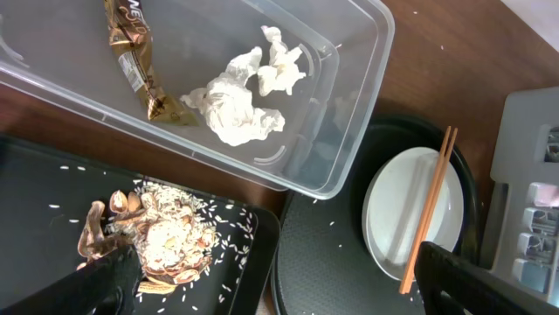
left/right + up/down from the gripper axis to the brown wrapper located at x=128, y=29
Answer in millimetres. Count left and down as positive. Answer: [+126, -65]
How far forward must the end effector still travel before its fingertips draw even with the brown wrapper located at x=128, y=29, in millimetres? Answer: 187
